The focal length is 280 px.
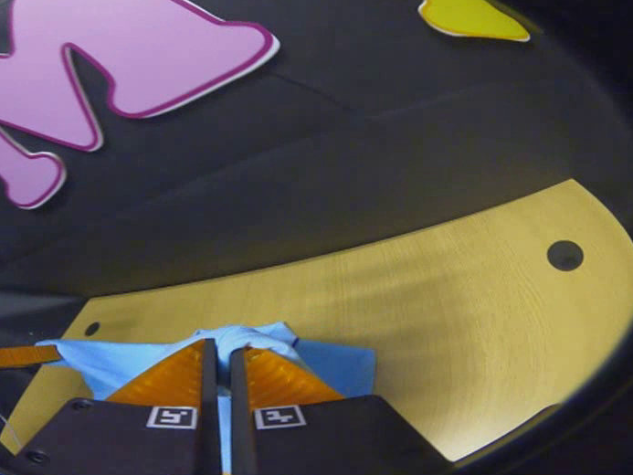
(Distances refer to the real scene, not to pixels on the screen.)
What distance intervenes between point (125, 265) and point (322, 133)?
40.3cm

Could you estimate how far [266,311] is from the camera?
39.5 centimetres

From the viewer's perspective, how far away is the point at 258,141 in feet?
0.86

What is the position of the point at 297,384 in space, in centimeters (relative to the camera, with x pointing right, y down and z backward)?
(-0.2, 6.6, -9.6)

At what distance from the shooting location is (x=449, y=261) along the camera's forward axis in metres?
0.35

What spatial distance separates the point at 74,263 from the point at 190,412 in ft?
1.65

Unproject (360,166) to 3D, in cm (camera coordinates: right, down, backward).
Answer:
(5.7, -9.2, -31.3)

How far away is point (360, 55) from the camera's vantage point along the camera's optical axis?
202mm

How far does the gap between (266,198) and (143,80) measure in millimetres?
209

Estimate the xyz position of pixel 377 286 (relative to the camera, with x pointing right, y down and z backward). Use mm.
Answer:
(89, 73, -368)

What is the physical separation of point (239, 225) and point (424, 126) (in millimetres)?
285

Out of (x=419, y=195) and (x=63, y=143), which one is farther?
(x=419, y=195)

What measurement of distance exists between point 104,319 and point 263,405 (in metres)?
0.62

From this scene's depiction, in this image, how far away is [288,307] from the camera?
1.277 feet

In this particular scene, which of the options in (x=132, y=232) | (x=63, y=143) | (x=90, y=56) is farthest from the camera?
(x=132, y=232)

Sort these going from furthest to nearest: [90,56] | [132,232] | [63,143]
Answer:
[132,232] > [63,143] > [90,56]

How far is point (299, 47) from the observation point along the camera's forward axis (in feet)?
0.62

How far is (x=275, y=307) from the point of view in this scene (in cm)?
39.6

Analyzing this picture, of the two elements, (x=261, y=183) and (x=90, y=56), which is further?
(x=261, y=183)

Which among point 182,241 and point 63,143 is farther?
point 182,241

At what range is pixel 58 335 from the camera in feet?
1.47

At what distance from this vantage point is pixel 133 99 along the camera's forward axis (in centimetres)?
19.0

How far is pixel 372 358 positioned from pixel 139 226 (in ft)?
1.19
